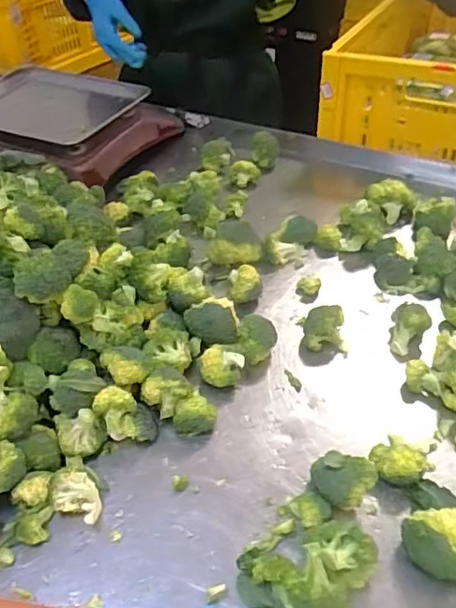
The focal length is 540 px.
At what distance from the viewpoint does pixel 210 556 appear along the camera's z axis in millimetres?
499

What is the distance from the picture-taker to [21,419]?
529 millimetres

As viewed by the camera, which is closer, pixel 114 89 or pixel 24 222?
pixel 24 222

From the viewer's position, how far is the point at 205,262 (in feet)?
2.688

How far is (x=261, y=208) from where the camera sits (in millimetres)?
974

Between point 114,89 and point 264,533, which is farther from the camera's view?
point 114,89

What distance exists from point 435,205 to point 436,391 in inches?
13.41

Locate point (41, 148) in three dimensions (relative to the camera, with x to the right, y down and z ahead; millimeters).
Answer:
(-316, -262, 929)

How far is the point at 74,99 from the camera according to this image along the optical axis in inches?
42.73

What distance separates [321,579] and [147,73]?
108.1 cm

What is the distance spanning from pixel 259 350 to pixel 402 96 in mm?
570

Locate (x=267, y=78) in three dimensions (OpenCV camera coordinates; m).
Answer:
(0.086, -0.491, 1.224)

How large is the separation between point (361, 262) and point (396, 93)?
350mm

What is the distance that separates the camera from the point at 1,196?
672 mm

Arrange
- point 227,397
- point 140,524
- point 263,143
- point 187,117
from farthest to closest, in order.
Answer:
point 187,117
point 263,143
point 227,397
point 140,524

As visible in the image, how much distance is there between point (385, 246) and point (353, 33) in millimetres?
464

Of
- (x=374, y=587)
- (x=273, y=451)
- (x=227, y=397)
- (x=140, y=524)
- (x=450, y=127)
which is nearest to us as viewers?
(x=374, y=587)

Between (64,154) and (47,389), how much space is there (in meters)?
0.487

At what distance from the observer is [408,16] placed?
127.0cm

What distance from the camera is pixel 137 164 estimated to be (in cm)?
105.0

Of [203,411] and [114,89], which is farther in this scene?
[114,89]

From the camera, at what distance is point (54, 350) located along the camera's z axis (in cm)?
58.5

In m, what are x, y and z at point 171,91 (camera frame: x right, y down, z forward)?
(-0.122, -0.452, 1.186)
